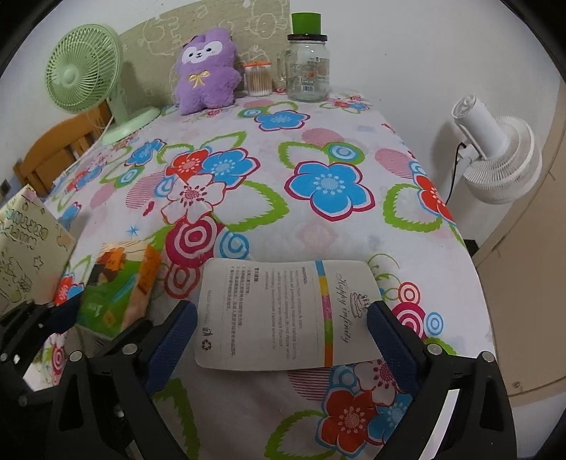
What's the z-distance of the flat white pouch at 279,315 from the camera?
Roughly 0.120 m.
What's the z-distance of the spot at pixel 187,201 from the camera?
Roughly 0.189 m.
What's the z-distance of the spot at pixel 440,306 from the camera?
Roughly 0.116 m.
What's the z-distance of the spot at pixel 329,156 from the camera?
Roughly 0.221 m.
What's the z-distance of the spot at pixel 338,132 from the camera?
Roughly 0.259 m.
